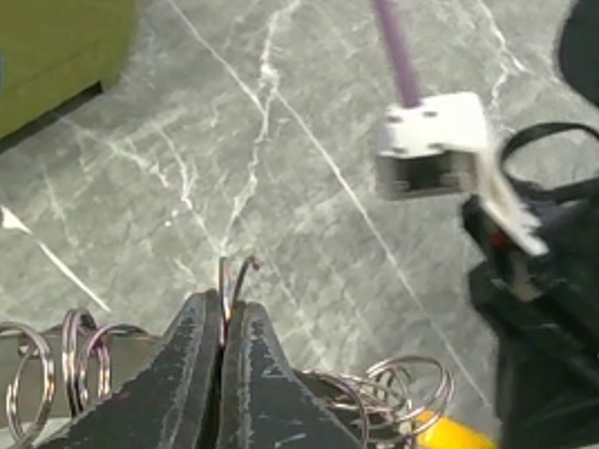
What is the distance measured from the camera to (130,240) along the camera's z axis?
20.08 inches

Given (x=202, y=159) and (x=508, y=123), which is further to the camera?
(x=508, y=123)

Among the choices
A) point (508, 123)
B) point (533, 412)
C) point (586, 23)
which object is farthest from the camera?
point (508, 123)

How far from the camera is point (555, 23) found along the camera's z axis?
783mm

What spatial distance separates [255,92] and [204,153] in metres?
0.08

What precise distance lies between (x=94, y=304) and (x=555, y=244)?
246 mm

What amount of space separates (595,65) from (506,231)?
0.08 metres

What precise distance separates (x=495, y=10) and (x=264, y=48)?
234 millimetres

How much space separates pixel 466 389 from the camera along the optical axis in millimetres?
486

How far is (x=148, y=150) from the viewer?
22.19 inches

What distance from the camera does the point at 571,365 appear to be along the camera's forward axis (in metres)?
0.36

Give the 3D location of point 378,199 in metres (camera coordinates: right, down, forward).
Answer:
(0.052, -0.016, 0.578)

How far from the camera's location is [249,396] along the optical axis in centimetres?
9.9

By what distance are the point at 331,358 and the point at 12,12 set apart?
0.820ft

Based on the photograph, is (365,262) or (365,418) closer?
(365,418)

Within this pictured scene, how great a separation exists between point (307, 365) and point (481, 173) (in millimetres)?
175

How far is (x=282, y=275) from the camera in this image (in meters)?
0.52

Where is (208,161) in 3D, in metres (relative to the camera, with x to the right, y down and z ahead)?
(-0.059, -0.041, 0.569)

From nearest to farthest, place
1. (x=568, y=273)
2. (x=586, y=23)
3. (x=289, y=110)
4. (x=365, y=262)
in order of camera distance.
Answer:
1. (x=586, y=23)
2. (x=568, y=273)
3. (x=365, y=262)
4. (x=289, y=110)

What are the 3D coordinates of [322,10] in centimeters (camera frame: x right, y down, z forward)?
(1.9, -17.7, 72.1)

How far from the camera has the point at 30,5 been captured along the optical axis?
454mm

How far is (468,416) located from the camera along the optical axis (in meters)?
0.47
